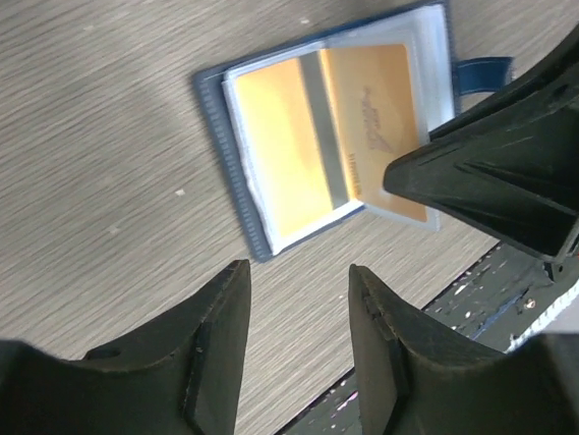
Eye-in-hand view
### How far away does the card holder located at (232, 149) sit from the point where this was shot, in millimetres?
218mm

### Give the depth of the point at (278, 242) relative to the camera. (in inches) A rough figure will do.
9in

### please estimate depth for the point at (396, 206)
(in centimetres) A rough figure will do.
25cm

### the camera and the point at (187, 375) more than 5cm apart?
yes

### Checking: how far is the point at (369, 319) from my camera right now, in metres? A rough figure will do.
0.10m

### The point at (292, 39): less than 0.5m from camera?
yes

